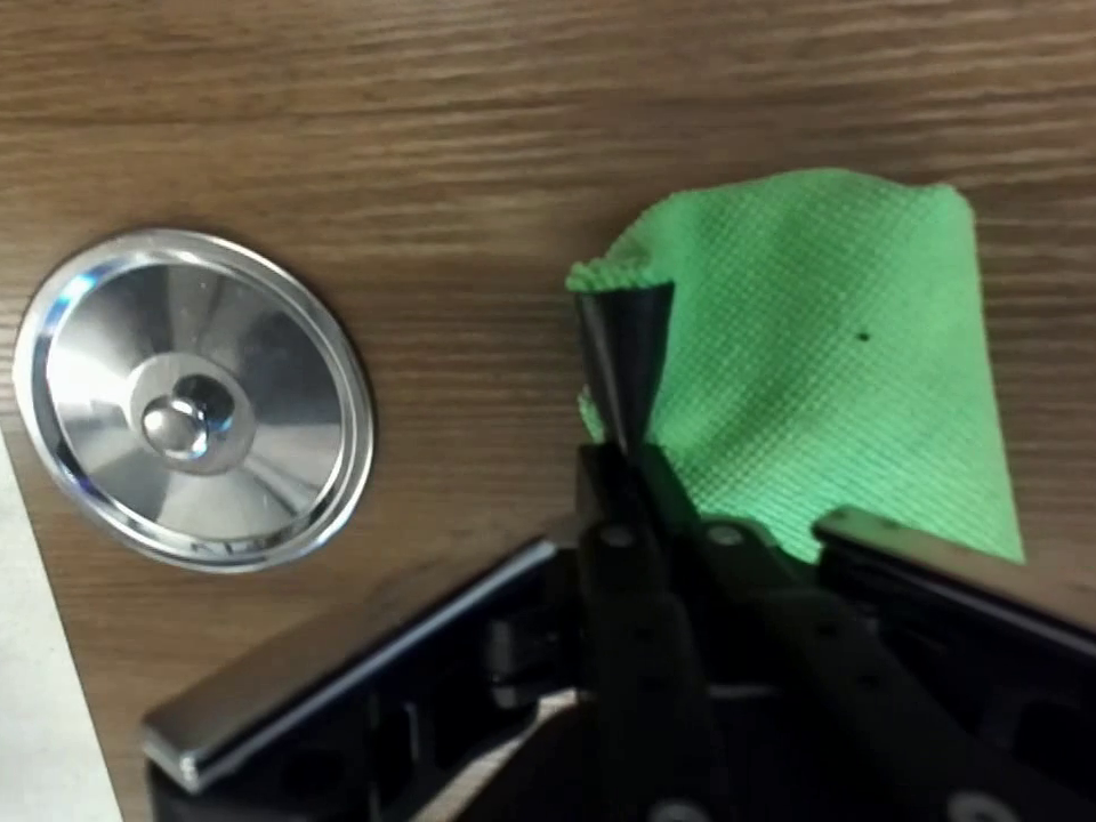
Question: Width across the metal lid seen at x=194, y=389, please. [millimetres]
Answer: around 105 mm

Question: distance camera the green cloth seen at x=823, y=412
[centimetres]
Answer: around 16.7 cm

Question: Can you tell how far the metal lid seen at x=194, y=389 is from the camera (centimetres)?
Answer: around 23.1 cm

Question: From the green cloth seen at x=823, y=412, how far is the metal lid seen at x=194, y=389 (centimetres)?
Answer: around 16.1 cm

